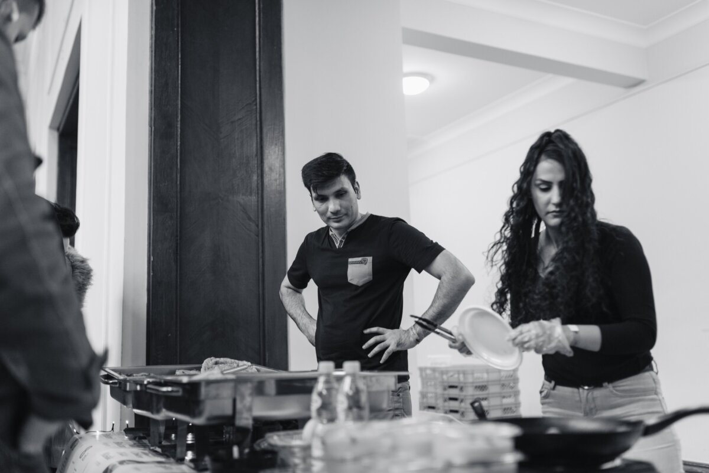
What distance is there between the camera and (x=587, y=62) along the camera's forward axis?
4.30 metres

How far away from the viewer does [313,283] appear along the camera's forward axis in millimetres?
2689

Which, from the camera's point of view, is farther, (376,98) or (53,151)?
(53,151)

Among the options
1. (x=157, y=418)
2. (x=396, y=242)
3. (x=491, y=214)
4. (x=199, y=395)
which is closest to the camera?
(x=199, y=395)

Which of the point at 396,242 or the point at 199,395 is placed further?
the point at 396,242

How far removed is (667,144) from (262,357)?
3.25 meters

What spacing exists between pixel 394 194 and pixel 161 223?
41.2 inches

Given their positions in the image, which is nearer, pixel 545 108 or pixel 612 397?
pixel 612 397

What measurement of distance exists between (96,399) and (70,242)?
3.38 m

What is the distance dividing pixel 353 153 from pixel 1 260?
2139 millimetres

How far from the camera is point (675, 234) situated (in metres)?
4.25

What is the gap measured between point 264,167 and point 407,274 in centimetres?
79

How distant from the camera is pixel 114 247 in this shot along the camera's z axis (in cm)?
249

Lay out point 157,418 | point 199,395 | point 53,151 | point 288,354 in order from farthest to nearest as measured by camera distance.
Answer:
point 53,151
point 288,354
point 157,418
point 199,395

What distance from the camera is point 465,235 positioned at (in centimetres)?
627

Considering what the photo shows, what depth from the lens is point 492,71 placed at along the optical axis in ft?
16.7

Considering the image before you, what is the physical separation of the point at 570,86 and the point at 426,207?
2223 millimetres

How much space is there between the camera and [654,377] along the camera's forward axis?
1.51m

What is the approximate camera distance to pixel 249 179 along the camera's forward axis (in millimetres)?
2623

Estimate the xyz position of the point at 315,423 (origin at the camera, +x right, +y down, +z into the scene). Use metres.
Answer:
(-0.07, 0.32, 1.09)

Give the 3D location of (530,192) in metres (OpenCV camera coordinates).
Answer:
(0.41, -0.10, 1.51)

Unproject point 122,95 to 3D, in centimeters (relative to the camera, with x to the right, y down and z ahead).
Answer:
(-91, -55, 252)

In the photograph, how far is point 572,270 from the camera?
1.39 m
